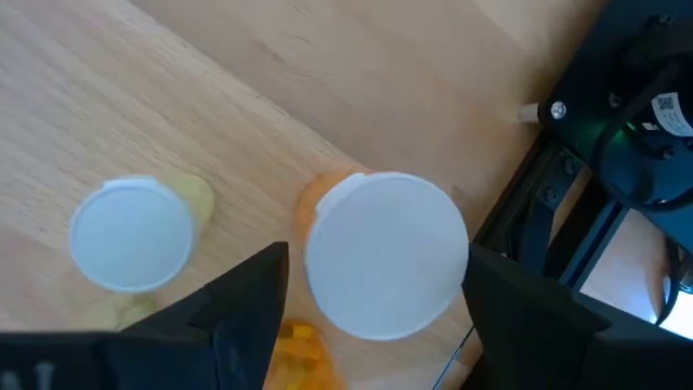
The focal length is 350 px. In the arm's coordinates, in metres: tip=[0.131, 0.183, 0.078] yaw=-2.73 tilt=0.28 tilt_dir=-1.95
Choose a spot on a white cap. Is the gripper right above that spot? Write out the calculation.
White cap: pixel (388, 243)
Where the gripper would land: (381, 253)
Error right in the picture: about -0.003 m
Error up in the picture: about 0.009 m
Picture right, in the arm's axes = (cos(yaw), sin(yaw)) = (cos(-2.73), sin(-2.73)) = (-0.916, -0.400)
Picture up, in the arm's axes = (-sin(yaw), cos(yaw)) = (0.400, -0.916)
Move = error right * picture right + error up * picture up = -0.003 * (-0.916, -0.400) + 0.009 * (0.400, -0.916) = (0.006, -0.007) m
Goal = tip + move = (0.131, 0.183) + (0.006, -0.007) = (0.137, 0.176) m
Length of the move = sqrt(0.006^2 + (-0.007)^2) = 0.009 m
Lined up (within 0.02 m)? 0.009 < 0.02, so yes
